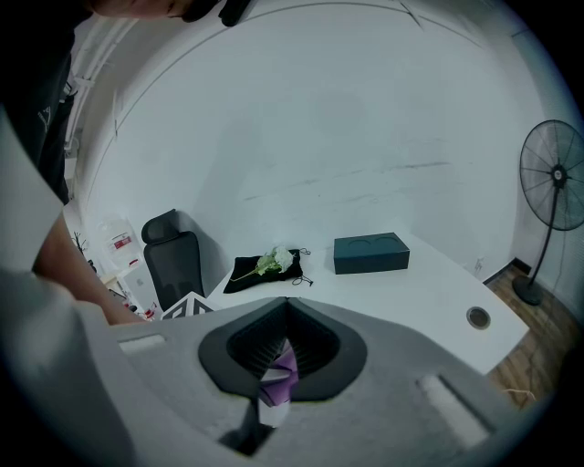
| pixel (211, 159) z-depth (centimetres) | 56.3 |
| line length pixel (411, 183) to pixel (211, 159) (centimetres) | 92.3 |
| distance from camera to pixel (224, 303) (centimetres) | 42.6 |
| farther-by pixel (231, 151) vs pixel (387, 160) (centimetres) | 8.0 |
| point-to-point distance pixel (241, 175)–pixel (224, 303) (centimetres) | 52.1 |
| depth to pixel (411, 183) (centimetres) | 46.9 |
| viewer distance to pixel (214, 191) (centimetres) | 61.3 |
| pixel (241, 175) distance from viewpoint (centimetres) | 57.2 |
